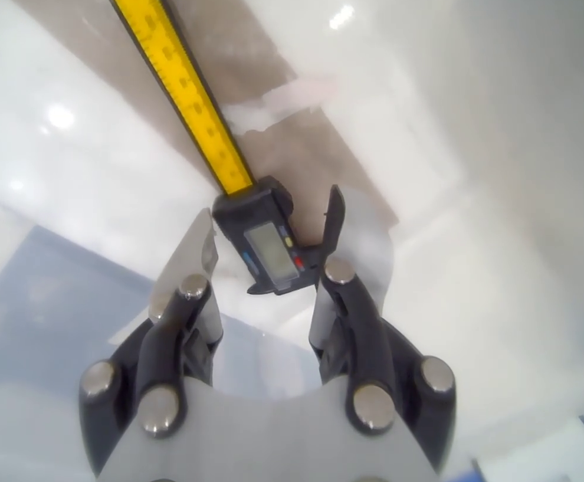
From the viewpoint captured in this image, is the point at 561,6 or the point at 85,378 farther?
the point at 561,6

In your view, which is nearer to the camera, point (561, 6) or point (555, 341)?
point (561, 6)

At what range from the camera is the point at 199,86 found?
9.9 cm

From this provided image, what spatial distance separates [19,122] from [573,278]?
37.7 centimetres

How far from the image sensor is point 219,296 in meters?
0.187

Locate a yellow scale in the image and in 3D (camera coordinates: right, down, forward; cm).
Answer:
(169,56), at (-4.3, -6.3, 9.0)

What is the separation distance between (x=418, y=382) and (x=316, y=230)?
102 millimetres

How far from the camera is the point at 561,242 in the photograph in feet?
0.663

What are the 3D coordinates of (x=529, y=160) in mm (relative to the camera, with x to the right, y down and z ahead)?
(129, -43, 153)

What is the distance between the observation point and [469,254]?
0.198 m

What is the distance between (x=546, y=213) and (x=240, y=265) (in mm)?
196

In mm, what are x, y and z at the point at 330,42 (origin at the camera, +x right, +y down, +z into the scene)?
(15, -77, 104)

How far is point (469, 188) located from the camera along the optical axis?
16.1 cm

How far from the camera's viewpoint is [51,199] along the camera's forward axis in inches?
5.03

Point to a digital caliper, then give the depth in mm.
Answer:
[268,245], 130 mm

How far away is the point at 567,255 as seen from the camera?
0.213m

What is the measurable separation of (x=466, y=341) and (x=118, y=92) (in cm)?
32.4

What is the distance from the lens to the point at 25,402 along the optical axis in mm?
219

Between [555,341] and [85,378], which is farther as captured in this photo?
[555,341]
